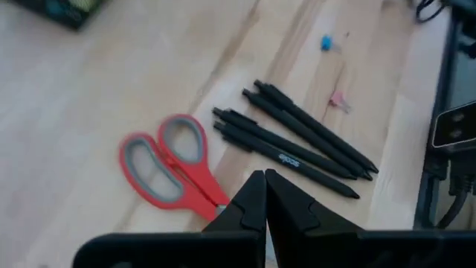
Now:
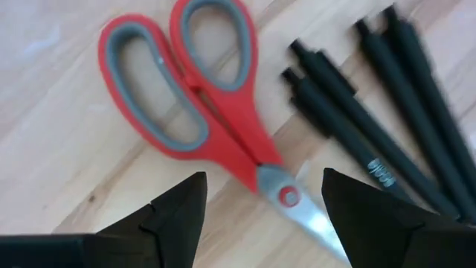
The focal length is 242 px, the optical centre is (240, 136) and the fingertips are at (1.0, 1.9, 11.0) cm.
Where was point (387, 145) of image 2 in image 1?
[288, 145]
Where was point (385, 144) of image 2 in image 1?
[286, 145]
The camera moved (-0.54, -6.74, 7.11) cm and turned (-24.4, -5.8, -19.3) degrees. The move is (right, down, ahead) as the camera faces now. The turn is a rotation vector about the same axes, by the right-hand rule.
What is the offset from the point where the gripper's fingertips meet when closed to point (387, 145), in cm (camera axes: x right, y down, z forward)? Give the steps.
In image 1: (288, 145)
Lens distortion: small
Without the rotation = (288, 145) rotated by (24.4, 5.8, 19.3) degrees = (330, 60)
Disparity in y = 60 - 145 = -85 px
Pixels from centre = 60 - 136 = -76 px
Depth = (focal length * move down - pixels from centre * move ahead) / disparity = (242 * (-6.74) - (-76) * 7.11) / (-85) = (-1631.08 - (-540.36)) / (-85) = -1090.72 / (-85) = 12.8 cm
Right of the camera = (x - centre x) * depth / focal length = (387 - 240) * 12.8 / 242 = 7.8 cm
Down from the camera = (y - centre y) * depth / focal length = (145 - 136) * 12.8 / 242 = 0.5 cm
From the fingertips = (right, down, depth) - fingertips = (7.8, 0.5, 12.8) - (1.0, 1.9, 11.0) = (6.8, -1.4, 1.8) cm
Would closing now pinch that exact spot? no
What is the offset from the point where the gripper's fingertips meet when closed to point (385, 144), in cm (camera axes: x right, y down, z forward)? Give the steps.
In image 1: (286, 145)
Lens distortion: small
Without the rotation = (286, 145) rotated by (24.4, 5.8, 19.3) degrees = (328, 59)
Disparity in y = 59 - 144 = -85 px
Pixels from centre = 59 - 136 = -77 px
Depth = (focal length * move down - pixels from centre * move ahead) / disparity = (242 * (-6.74) - (-77) * 7.11) / (-85) = (-1631.08 - (-547.47)) / (-85) = -1083.61 / (-85) = 12.7 cm
Right of the camera = (x - centre x) * depth / focal length = (385 - 240) * 12.7 / 242 = 7.6 cm
Down from the camera = (y - centre y) * depth / focal length = (144 - 136) * 12.7 / 242 = 0.4 cm
From the fingertips = (right, down, depth) - fingertips = (7.6, 0.4, 12.7) - (1.0, 1.9, 11.0) = (6.6, -1.5, 1.7) cm
Would closing now pinch that exact spot? no
